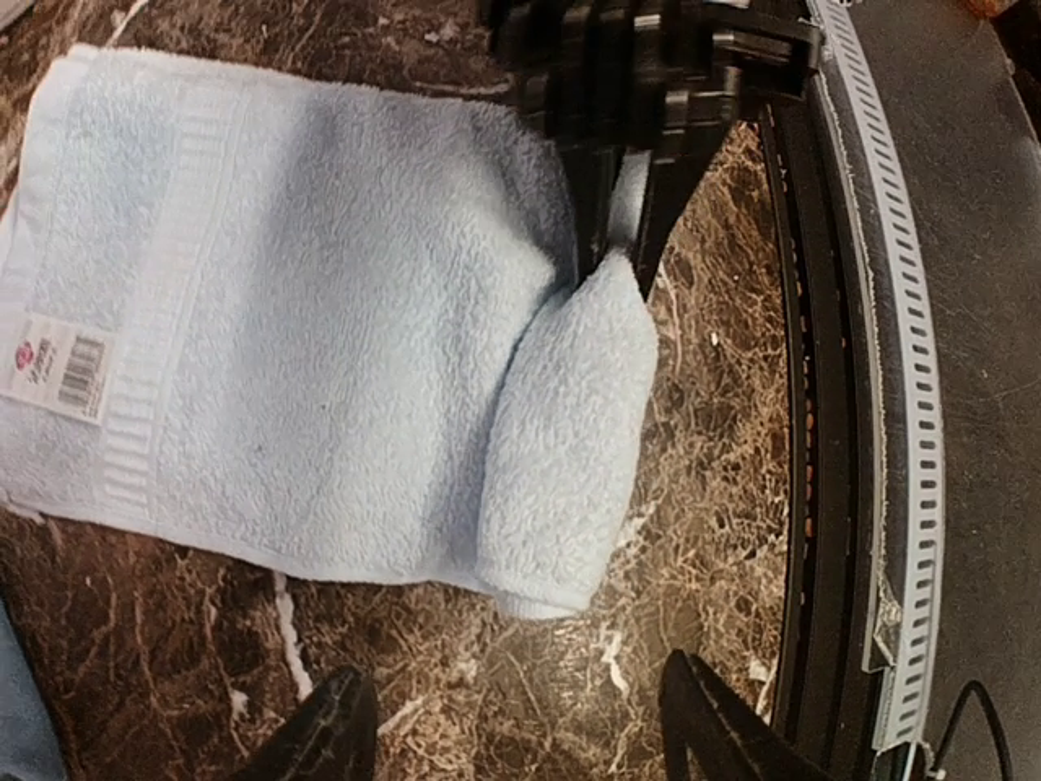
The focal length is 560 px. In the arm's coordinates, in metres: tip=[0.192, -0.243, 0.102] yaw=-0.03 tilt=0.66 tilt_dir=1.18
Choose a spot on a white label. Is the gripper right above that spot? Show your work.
White label: at (56, 366)
Going straight down, the gripper lands at: (446, 603)
Gap right in the image ≈ -0.143 m
Gap up in the image ≈ 0.076 m
Image right, in the arm's axes = (cos(yaw), sin(yaw)) = (cos(-0.03), sin(-0.03)) = (1.000, -0.030)
Image up, in the arm's axes = (-sin(yaw), cos(yaw)) = (0.030, 1.000)
Move = gap right × image right + gap up × image up = -0.143 × (1.000, -0.030) + 0.076 × (0.030, 1.000) = (-0.141, 0.080) m
New position = tip + move = (0.192, -0.243) + (-0.141, 0.080) = (0.051, -0.163) m
Distance to move = √((-0.141)² + 0.080²) = 0.162 m
Lined up (within 0.02 m)? 0.162 ≥ 0.02, so no
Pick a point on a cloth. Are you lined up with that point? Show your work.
Cloth: at (370, 386)
Going straight down, the gripper lands at: (446, 603)
Gap right in the image ≈ -0.026 m
Gap up in the image ≈ 0.073 m
Image right, in the arm's axes = (cos(yaw), sin(yaw)) = (cos(-0.03), sin(-0.03)) = (1.000, -0.030)
Image up, in the arm's axes = (-sin(yaw), cos(yaw)) = (0.030, 1.000)
Move = gap right × image right + gap up × image up = -0.026 × (1.000, -0.030) + 0.073 × (0.030, 1.000) = (-0.024, 0.074) m
New position = tip + move = (0.192, -0.243) + (-0.024, 0.074) = (0.168, -0.169) m
Distance to move = √((-0.024)² + 0.074²) = 0.078 m
Lined up (within 0.02 m)? 0.078 ≥ 0.02, so no
